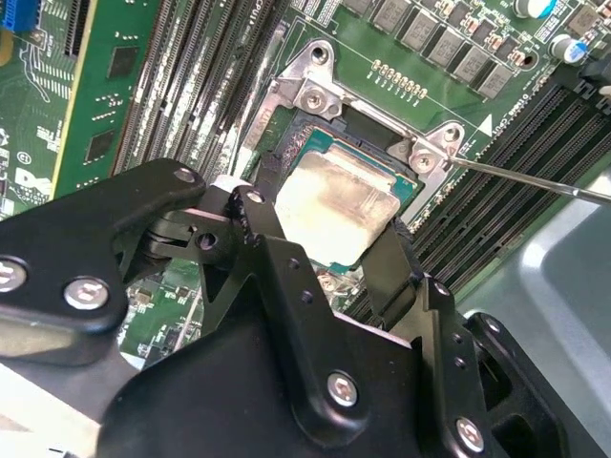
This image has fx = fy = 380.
- Estimate how far from the lens the cpu is.
- about 14.1cm
- Would you say the spot at pixel (609, 166) or the spot at pixel (187, 330) is farther from the camera?
- the spot at pixel (187, 330)
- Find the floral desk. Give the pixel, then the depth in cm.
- I can't spot any floral desk.
- how far away is the spot at pixel (533, 73) from the camera in this shot
- about 12.6cm
